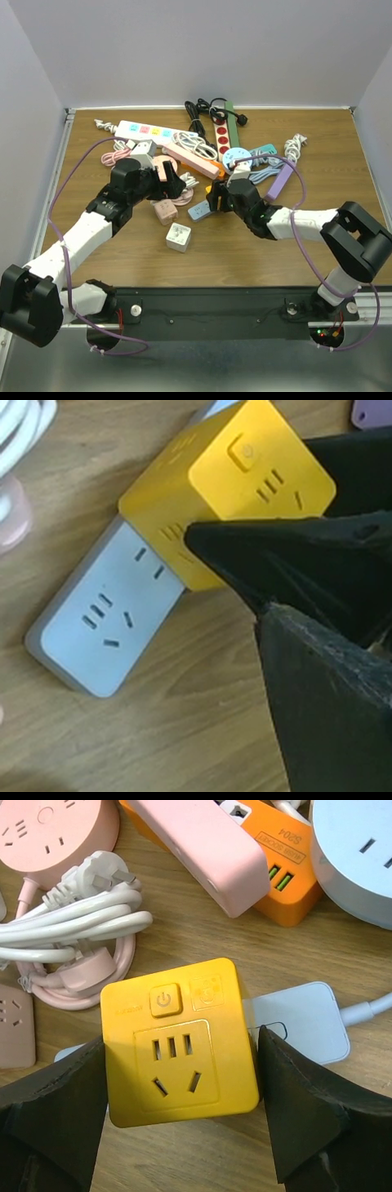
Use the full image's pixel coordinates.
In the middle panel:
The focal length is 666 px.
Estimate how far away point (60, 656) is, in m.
0.28
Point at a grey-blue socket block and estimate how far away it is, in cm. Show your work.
Location: (112, 614)
Opposite edges: (60, 677), (155, 552)
Size in the image = √((155 - 60)² + (677 - 552)²) = 157 px
Real size ≈ 7.2 cm
Distance = focal length · real size / size in the image = 666 · 7.2 / 157 = 30.5 cm
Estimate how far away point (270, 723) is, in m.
0.36
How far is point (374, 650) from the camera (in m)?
0.24
